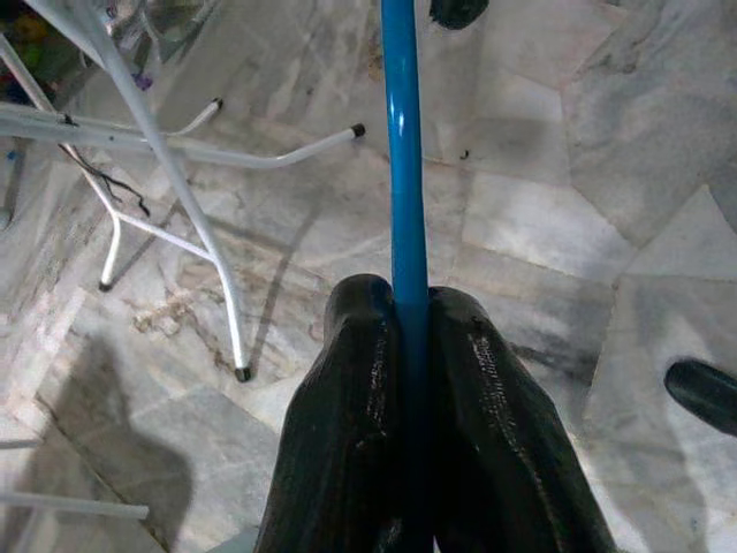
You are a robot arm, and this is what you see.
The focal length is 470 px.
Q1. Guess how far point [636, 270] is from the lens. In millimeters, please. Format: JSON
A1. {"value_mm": 738}

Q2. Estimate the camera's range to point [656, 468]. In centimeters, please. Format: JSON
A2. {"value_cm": 64.1}

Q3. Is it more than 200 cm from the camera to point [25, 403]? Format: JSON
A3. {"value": false}

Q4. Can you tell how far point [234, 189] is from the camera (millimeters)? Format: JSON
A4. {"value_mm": 1149}

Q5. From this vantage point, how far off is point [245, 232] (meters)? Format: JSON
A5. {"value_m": 1.087}

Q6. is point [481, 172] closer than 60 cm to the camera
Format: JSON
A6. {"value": false}

